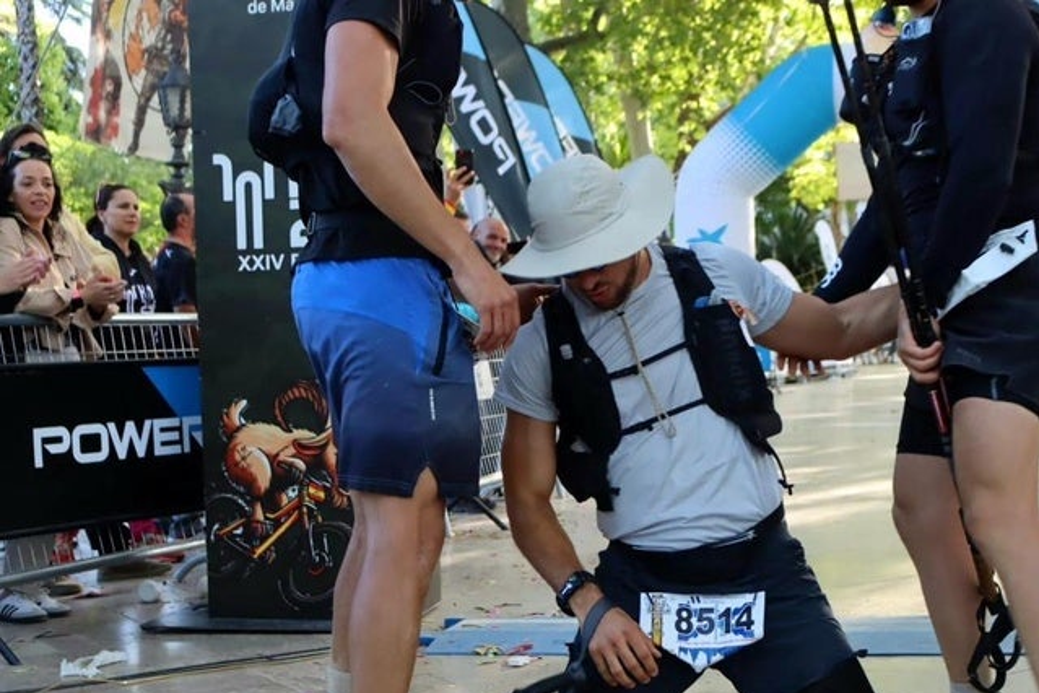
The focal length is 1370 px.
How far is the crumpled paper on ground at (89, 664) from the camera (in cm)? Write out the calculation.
Endpoints: (59, 673), (127, 657)
True span ≈ 24.6 cm
Span in the image = √((127 − 59)² + (673 − 657)²) = 70 px
Distance from the camera = focal length × true span ÷ span in the image = 1370 × 24.6 ÷ 70 = 481.5 cm
